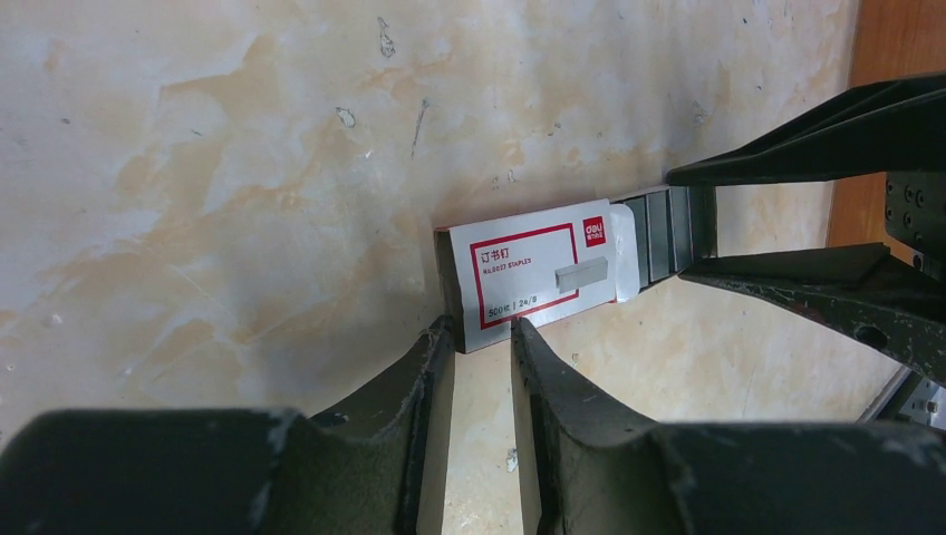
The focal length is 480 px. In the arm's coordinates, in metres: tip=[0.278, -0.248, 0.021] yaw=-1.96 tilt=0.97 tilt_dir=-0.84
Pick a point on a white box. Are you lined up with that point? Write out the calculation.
White box: at (527, 264)
Going straight down, the gripper lands at: (480, 330)
Offset right in the picture ≈ 0.016 m
Offset up in the picture ≈ 0.021 m
Picture right, in the arm's axes = (cos(yaw), sin(yaw)) = (cos(-1.96), sin(-1.96)) = (-0.379, -0.925)
Picture up, in the arm's axes = (-sin(yaw), cos(yaw)) = (0.925, -0.379)
Move = offset right × picture right + offset up × picture up = 0.016 × (-0.379, -0.925) + 0.021 × (0.925, -0.379) = (0.013, -0.023) m
Target = tip + move = (0.278, -0.248) + (0.013, -0.023) = (0.291, -0.271) m
Distance to move = √(0.013² + (-0.023)²) = 0.026 m
Lined up (within 0.02 m)? 0.026 ≥ 0.02, so no
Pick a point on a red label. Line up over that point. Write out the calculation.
Red label: at (592, 223)
Going straight down, the gripper lands at: (480, 330)
Offset right in the picture ≈ 0.045 m
Offset up in the picture ≈ 0.035 m
Picture right, in the arm's axes = (cos(yaw), sin(yaw)) = (cos(-1.96), sin(-1.96)) = (-0.379, -0.925)
Picture up, in the arm's axes = (-sin(yaw), cos(yaw)) = (0.925, -0.379)
Move = offset right × picture right + offset up × picture up = 0.045 × (-0.379, -0.925) + 0.035 × (0.925, -0.379) = (0.015, -0.055) m
Target = tip + move = (0.278, -0.248) + (0.015, -0.055) = (0.293, -0.303) m
Distance to move = √(0.015² + (-0.055)²) = 0.057 m
Lined up already (within 0.02 m)? 0.057 ≥ 0.02, so no
